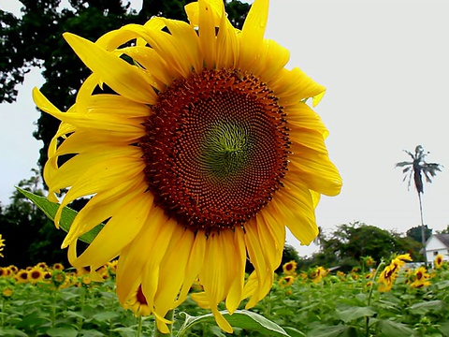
Along the viewing direction, how far away is the spot at pixel 208,99?
70.9 cm, roughly.
Tell me the distance from the viewpoint to the green leaf located at 65,214.
About 69.8 cm.
How far does the camera sit from the yellow petal located at 113,70?
I'd say 69.8 cm.
Compute the norm of the vector from the yellow petal located at 113,70 to the green leaf located at 65,214.
I'd say 13.3 cm.
Give me the depth of the spot at pixel 166,285.
The depth is 70.2 cm.
